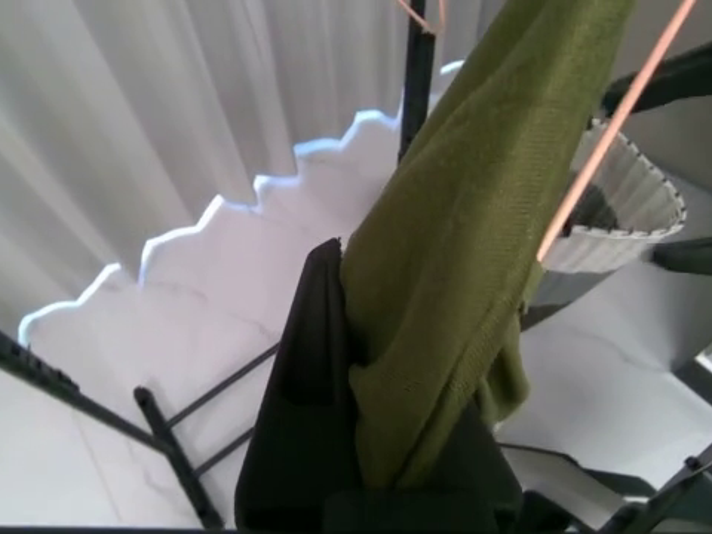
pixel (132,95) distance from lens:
1.070 meters
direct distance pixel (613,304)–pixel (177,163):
1.210 meters
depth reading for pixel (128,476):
1.078 meters
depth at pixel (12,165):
0.993 meters
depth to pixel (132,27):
0.982 meters
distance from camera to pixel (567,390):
1.186 meters
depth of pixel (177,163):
1.282 meters
